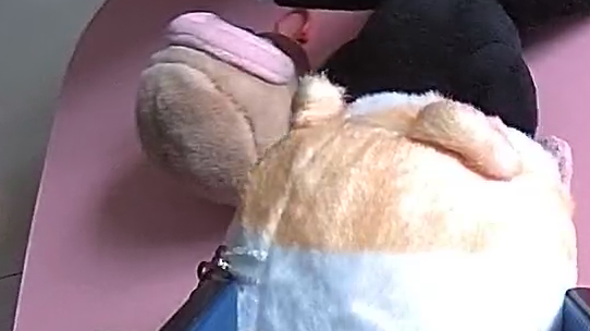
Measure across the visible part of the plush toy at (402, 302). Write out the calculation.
Actual span ≈ 5.3 cm
Opposite edges: (239, 300), (560, 305)
Span in pixels = √((560 − 239)² + (305 − 300)²) = 321 px
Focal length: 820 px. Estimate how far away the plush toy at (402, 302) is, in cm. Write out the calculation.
Distance from the camera = focal length × actual span ÷ span in pixels = 820 × 5.3 ÷ 321 = 13.5 cm
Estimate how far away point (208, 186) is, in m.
0.317
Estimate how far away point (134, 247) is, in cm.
39.4
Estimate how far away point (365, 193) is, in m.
0.130
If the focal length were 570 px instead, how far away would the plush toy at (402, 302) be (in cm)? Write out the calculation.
Distance from the camera = focal length × actual span ÷ span in pixels = 570 × 5.3 ÷ 321 = 9.4 cm
